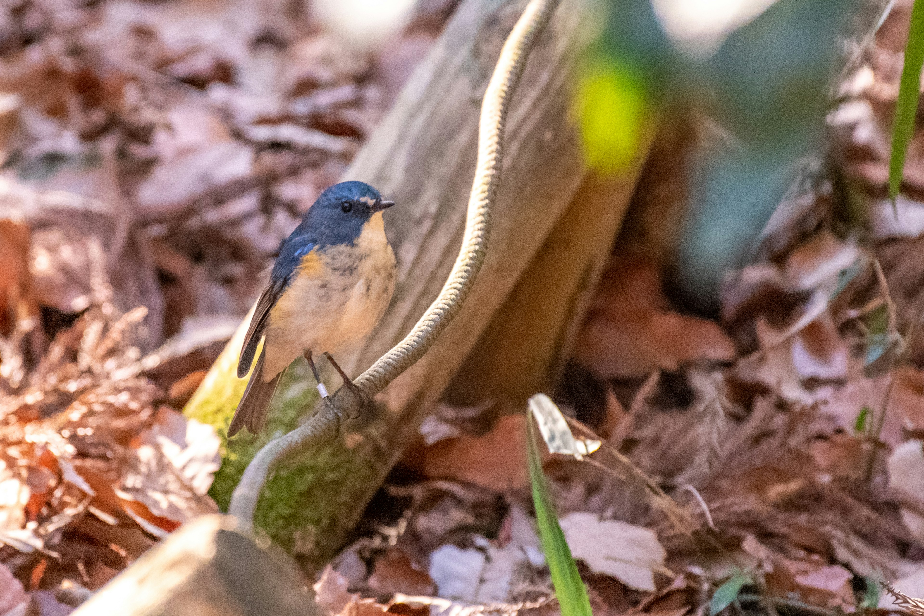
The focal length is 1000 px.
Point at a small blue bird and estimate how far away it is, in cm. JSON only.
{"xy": [319, 295], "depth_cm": 35.6}
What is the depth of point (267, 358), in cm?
37.9
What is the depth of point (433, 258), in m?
0.484
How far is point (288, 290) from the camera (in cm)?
36.9
